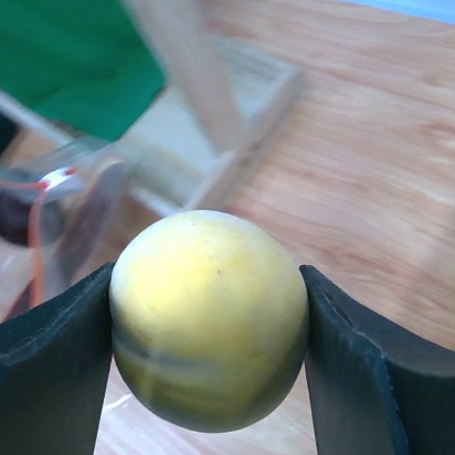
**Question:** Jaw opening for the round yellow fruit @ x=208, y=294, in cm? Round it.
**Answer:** I'd say 5 centimeters.

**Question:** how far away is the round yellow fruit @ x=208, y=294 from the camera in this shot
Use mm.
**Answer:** That's 111 millimeters.

